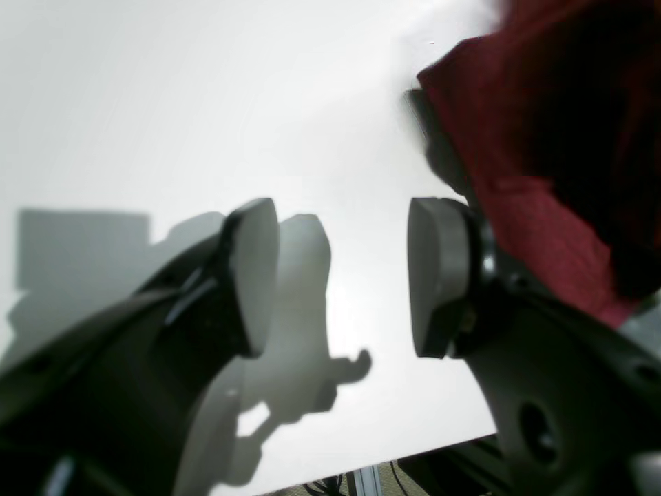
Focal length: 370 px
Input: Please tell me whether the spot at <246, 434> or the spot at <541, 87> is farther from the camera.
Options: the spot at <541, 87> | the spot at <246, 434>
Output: the spot at <541, 87>
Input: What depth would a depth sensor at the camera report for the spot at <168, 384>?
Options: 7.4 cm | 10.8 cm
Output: 7.4 cm
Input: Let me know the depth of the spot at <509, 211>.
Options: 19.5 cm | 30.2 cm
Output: 19.5 cm
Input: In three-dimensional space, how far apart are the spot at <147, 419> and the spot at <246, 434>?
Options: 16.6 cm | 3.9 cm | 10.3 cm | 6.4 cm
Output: 10.3 cm
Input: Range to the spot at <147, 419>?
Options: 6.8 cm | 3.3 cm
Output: 6.8 cm
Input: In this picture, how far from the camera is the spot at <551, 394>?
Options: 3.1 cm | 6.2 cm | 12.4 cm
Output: 6.2 cm
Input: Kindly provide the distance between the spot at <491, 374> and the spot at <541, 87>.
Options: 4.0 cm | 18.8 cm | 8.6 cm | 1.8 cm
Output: 18.8 cm
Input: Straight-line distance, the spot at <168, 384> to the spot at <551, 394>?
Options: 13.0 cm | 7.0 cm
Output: 7.0 cm
